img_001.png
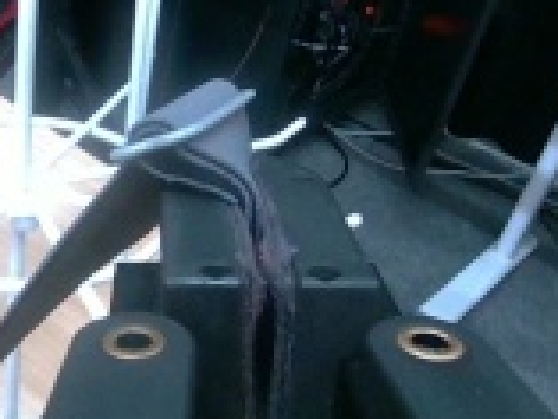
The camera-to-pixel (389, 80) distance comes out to 2.1 metres.
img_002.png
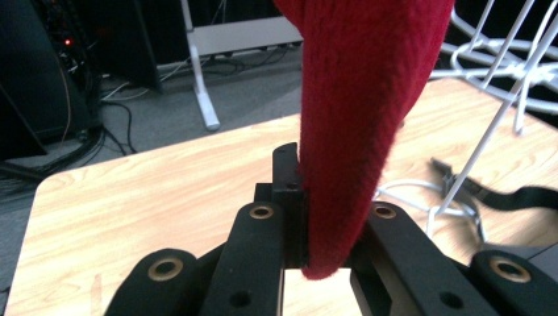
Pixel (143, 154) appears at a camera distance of 0.4 metres.
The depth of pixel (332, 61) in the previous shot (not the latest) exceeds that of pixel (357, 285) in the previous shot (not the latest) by 1.8 metres.
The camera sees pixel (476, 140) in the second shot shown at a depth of 0.5 metres.
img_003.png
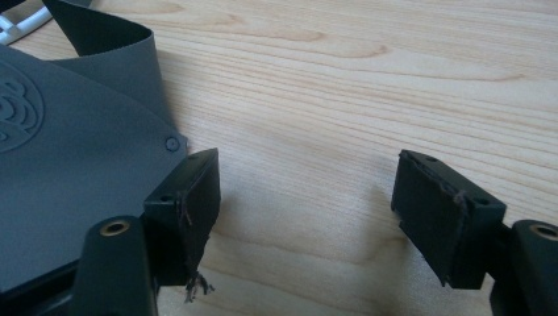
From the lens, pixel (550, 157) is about 0.1 metres away.
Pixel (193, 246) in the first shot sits 0.1 metres from the camera.
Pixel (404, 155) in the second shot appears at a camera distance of 0.4 metres.
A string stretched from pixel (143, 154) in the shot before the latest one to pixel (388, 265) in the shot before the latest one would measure 0.4 metres.
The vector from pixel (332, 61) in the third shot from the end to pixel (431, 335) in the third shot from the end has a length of 1.9 metres.
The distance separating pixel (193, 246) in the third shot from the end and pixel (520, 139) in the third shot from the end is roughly 2.2 metres.
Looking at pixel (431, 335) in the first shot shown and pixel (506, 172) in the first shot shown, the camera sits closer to pixel (431, 335) in the first shot shown.
